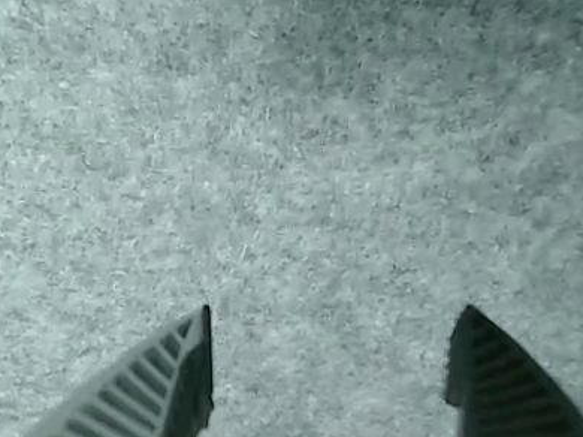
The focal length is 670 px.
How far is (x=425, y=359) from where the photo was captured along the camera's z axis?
22.3cm

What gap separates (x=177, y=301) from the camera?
210 millimetres

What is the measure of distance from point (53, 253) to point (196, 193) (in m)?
0.05

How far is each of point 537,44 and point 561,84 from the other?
0.01 meters

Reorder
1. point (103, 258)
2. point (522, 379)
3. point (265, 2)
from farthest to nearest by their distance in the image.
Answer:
point (103, 258), point (265, 2), point (522, 379)

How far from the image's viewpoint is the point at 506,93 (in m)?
0.19

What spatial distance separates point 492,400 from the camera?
0.10 meters

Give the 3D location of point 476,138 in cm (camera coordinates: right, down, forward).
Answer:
(5.2, -2.3, 19.3)

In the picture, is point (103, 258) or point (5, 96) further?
point (103, 258)

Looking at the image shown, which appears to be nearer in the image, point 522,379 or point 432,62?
point 522,379

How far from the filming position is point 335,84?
0.603 ft

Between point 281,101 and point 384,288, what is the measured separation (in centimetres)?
6.9

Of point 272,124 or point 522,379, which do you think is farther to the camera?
point 272,124

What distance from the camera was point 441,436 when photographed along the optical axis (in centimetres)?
23.4

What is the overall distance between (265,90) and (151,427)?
0.11 metres

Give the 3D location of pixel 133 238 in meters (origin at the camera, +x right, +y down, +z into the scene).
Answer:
(-0.047, 0.006, 0.200)

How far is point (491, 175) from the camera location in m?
0.20

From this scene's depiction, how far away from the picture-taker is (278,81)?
0.18 meters

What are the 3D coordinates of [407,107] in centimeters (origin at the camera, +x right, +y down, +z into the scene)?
(3.2, -3.1, 18.8)

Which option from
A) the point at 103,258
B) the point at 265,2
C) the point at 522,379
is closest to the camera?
the point at 522,379

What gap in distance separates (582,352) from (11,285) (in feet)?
0.60

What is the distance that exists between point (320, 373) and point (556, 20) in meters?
0.13

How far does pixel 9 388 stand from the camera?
219mm
